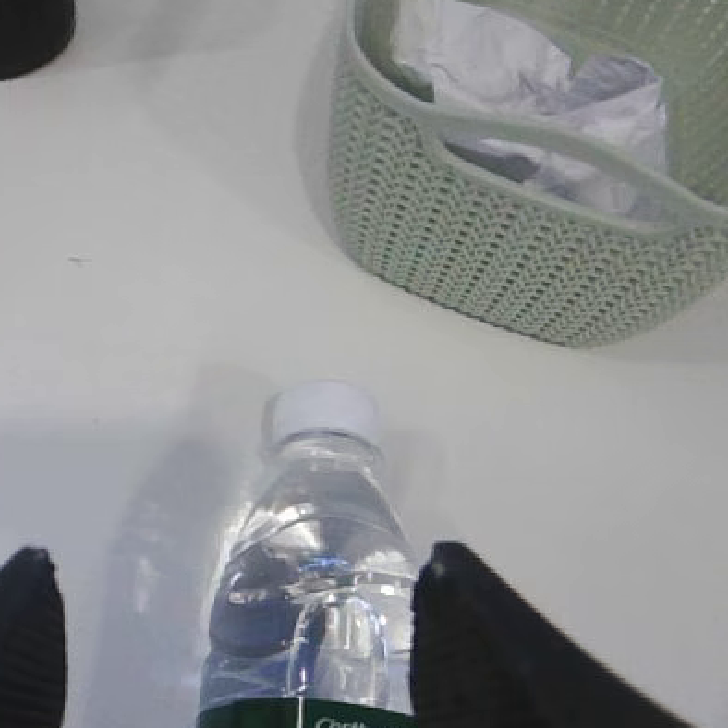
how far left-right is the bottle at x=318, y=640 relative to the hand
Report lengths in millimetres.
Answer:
21mm to the right
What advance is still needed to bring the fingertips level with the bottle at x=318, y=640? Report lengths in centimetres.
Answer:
6.9cm
